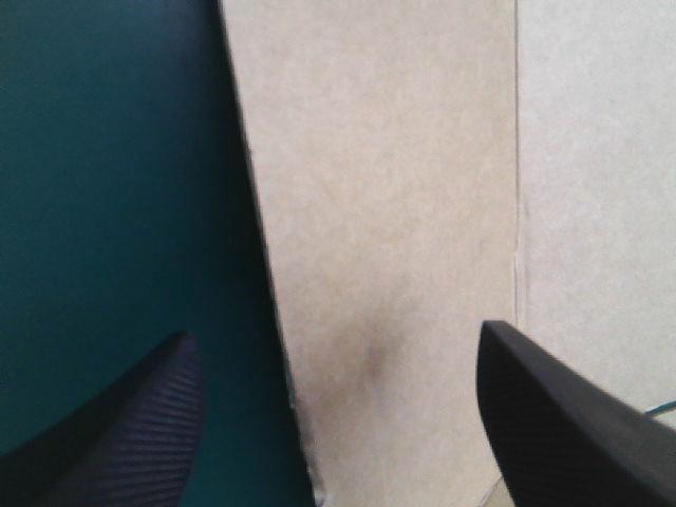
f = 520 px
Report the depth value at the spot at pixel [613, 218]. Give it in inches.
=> About 7.4 inches
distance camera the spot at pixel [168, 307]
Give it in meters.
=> About 0.161 meters
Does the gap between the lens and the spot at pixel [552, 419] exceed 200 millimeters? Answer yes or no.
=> No
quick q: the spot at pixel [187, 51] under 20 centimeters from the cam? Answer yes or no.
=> Yes
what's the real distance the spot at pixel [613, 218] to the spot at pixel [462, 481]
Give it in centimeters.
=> About 10.7 centimeters
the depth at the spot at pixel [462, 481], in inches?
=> About 7.2 inches
